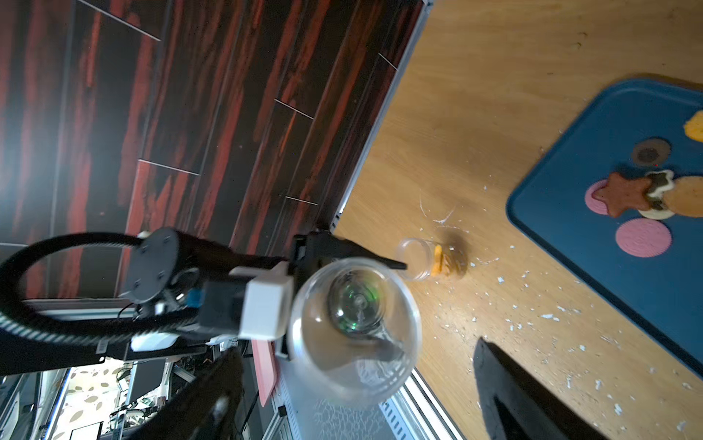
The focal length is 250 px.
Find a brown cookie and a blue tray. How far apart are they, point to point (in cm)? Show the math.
Brown cookie: at (621, 194), depth ≈ 29.5 cm
Blue tray: at (616, 277), depth ≈ 29.9 cm
Difference in the image plane ≈ 9.4 cm
Depth difference = 29.9 - 29.5 = 0.4 cm
Distance = √(difference in the image plane² + depth difference²) = √(9.4² + 0.4²) = 9.4 cm
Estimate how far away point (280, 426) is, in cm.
82.7
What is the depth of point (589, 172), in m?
0.33
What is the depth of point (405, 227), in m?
0.57
